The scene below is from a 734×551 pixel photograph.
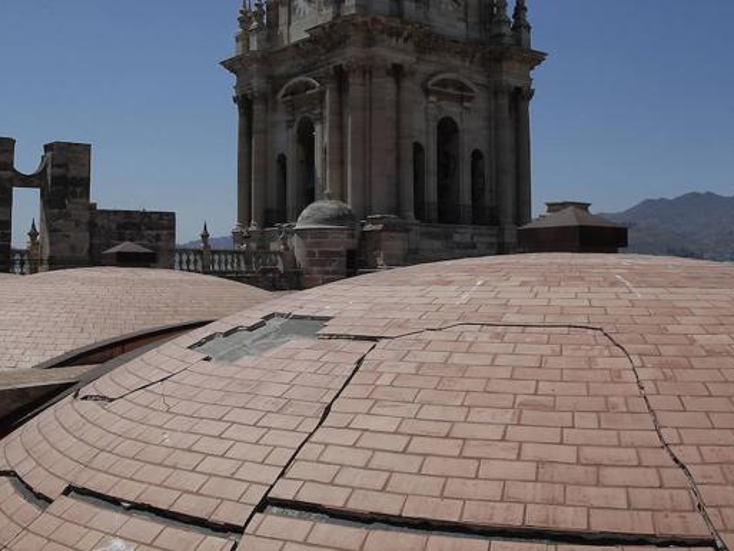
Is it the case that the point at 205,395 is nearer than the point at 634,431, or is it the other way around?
the point at 634,431

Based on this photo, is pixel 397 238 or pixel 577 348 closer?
pixel 577 348

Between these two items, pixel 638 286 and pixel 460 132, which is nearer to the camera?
pixel 638 286

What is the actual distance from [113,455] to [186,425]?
555 millimetres

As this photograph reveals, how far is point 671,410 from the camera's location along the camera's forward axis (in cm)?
470

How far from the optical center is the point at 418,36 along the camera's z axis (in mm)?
30704

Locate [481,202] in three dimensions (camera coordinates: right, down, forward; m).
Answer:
(4.94, -3.15, 34.56)

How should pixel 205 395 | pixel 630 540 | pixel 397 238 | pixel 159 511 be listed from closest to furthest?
1. pixel 630 540
2. pixel 159 511
3. pixel 205 395
4. pixel 397 238

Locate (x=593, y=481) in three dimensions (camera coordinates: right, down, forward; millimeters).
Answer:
(1205, 1098, 4264)

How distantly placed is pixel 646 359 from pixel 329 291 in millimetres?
3385

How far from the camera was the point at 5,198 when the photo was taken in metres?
22.0

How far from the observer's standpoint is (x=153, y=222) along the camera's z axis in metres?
23.7

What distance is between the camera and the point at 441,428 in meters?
4.80

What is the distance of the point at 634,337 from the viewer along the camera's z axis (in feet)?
18.0

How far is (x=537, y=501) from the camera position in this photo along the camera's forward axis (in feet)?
13.8

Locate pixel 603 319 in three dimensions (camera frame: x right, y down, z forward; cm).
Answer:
(170, 32, 575)

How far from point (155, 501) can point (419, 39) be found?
2826cm

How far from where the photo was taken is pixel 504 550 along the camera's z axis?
4006 millimetres

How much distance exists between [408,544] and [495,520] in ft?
1.54

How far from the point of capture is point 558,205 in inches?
1032

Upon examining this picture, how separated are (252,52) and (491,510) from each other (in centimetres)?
3244

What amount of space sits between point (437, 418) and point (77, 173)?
19462mm

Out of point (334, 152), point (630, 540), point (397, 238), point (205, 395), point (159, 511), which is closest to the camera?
point (630, 540)
